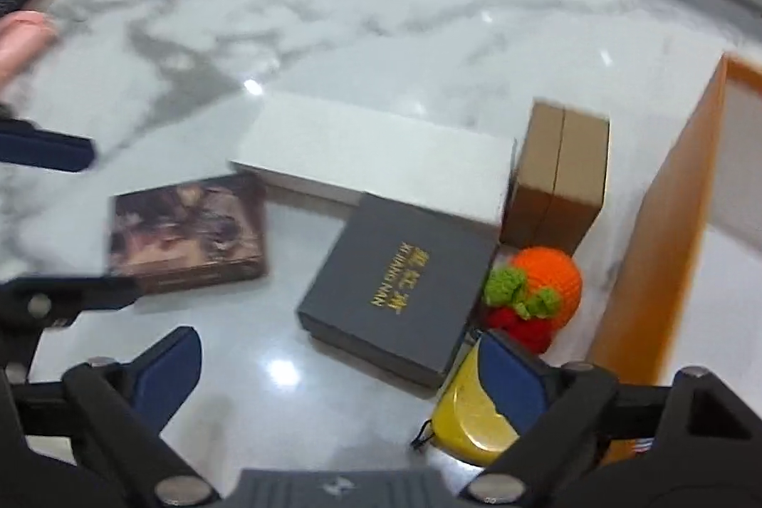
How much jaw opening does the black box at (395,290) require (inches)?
approximately 2.7 in
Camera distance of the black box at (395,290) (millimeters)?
approximately 232 mm
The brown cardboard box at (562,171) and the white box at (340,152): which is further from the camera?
the white box
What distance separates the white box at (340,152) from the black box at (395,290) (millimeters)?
approximately 84 mm
